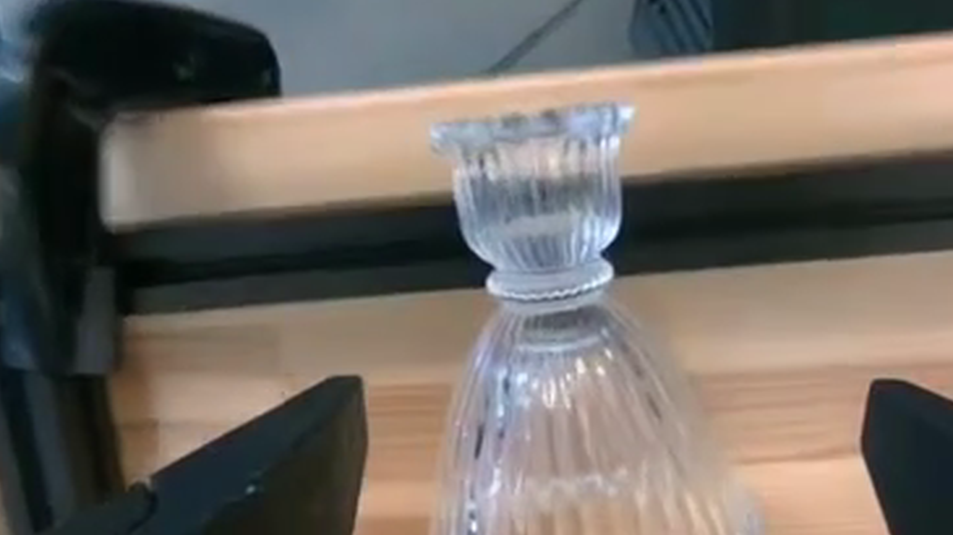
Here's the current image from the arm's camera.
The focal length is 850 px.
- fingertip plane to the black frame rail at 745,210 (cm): 7.8
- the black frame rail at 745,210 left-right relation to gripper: right
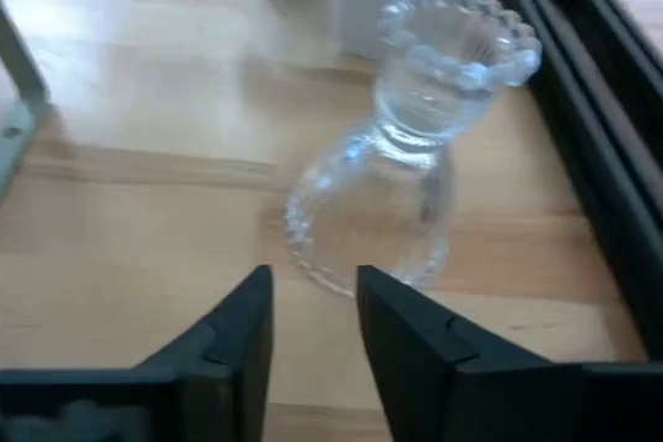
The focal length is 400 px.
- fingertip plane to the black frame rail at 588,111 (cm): 11.1
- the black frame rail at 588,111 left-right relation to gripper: right
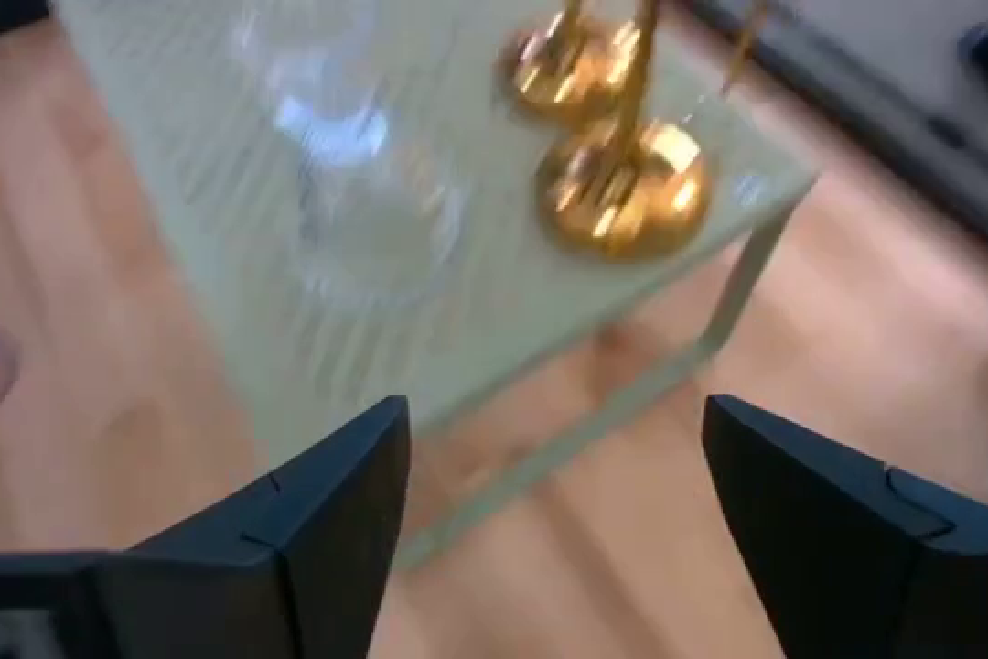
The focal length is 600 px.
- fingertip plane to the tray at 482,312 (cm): 10.6
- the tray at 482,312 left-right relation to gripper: left
